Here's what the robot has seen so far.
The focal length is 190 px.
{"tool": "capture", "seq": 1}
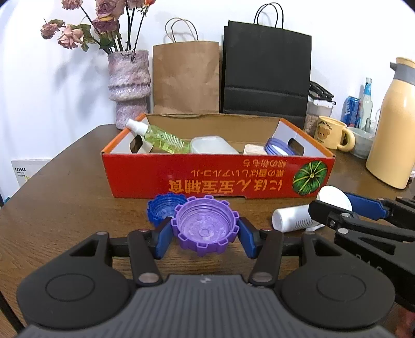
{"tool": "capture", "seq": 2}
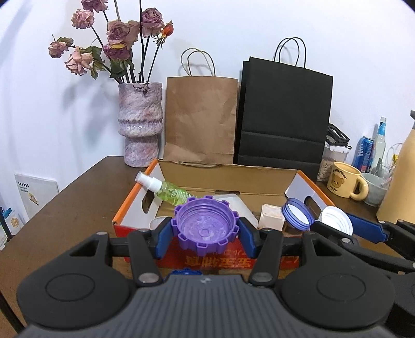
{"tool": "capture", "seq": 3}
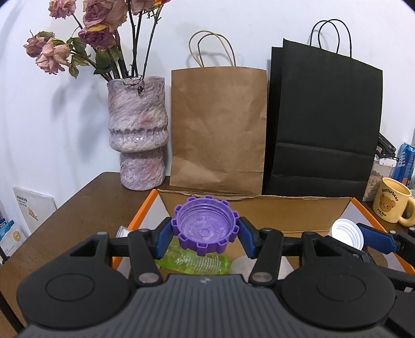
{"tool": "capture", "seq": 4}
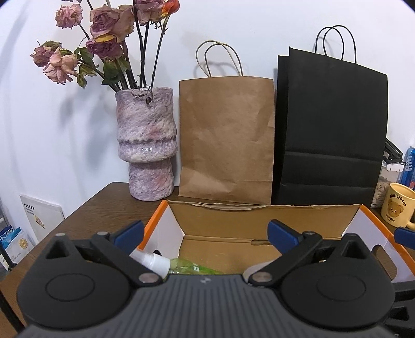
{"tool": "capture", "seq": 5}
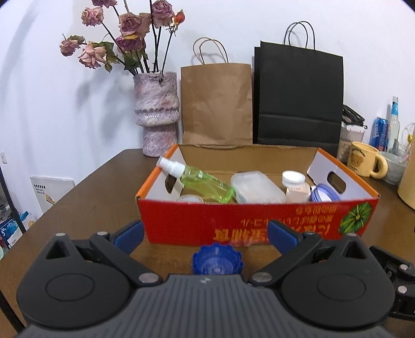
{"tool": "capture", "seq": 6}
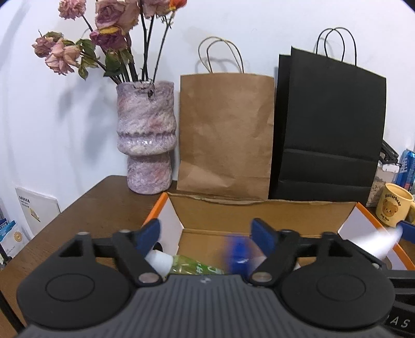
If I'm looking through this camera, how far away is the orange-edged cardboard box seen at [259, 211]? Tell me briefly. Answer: 28.3 cm, roughly.
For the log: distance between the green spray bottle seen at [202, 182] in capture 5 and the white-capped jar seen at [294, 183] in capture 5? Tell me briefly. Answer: Straight line: 15.3 cm.
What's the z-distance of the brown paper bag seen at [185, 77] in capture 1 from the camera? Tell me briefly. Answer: Depth: 52.2 cm.
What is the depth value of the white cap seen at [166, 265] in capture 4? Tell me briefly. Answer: It's roughly 16.3 cm from the lens.
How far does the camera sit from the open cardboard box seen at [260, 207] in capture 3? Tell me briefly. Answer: That's 28.2 cm.
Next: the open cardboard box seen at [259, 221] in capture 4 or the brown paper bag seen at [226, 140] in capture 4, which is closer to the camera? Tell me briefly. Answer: the open cardboard box
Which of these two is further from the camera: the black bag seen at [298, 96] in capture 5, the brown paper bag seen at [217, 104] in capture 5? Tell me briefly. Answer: The brown paper bag is more distant.
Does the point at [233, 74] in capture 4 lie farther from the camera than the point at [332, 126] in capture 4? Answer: yes
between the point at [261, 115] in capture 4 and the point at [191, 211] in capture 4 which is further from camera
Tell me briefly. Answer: The point at [261, 115] in capture 4 is farther.
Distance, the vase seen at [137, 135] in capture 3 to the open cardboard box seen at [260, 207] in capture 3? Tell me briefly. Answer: Looks like 26.0 cm.
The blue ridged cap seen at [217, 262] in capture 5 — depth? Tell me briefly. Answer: Around 19.4 cm.
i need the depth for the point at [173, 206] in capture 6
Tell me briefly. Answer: It's about 29.0 cm away.
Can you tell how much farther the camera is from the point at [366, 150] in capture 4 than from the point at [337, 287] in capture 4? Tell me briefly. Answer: 25.9 cm more distance.
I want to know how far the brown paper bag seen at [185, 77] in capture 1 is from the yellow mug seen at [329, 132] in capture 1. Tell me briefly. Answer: That's roughly 45.0 cm.
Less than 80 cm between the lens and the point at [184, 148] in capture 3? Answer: yes
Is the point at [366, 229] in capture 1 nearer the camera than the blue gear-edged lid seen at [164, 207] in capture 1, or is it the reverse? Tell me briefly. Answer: The closer one is the point at [366, 229] in capture 1.
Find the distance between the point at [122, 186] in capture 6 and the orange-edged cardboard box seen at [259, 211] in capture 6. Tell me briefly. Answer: approx 33.4 cm
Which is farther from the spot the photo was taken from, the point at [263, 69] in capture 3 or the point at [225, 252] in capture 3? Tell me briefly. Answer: The point at [263, 69] in capture 3.
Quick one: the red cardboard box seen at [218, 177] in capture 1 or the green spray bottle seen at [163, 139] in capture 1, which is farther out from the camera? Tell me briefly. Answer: Farther: the green spray bottle
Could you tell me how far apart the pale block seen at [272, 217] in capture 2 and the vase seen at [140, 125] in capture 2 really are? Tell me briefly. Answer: My estimate is 39.3 cm.
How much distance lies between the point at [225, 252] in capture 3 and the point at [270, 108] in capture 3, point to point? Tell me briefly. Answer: My estimate is 29.3 cm.
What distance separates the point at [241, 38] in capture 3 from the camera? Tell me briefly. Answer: Maybe 36.3 cm.
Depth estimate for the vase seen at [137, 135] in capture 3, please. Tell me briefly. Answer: The depth is 35.7 cm.
